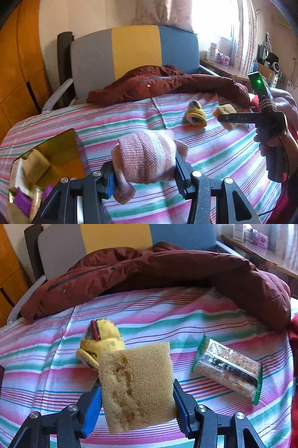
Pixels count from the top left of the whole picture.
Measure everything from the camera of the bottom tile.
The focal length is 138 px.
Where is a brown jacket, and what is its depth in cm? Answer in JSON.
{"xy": [159, 271], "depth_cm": 23.5}
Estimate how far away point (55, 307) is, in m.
0.270
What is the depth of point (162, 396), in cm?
9.2
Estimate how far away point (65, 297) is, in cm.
26.3
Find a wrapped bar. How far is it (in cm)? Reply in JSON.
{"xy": [229, 373], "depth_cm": 13.6}
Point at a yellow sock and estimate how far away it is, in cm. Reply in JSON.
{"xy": [101, 344], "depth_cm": 16.4}
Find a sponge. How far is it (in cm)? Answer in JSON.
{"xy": [137, 387], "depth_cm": 9.6}
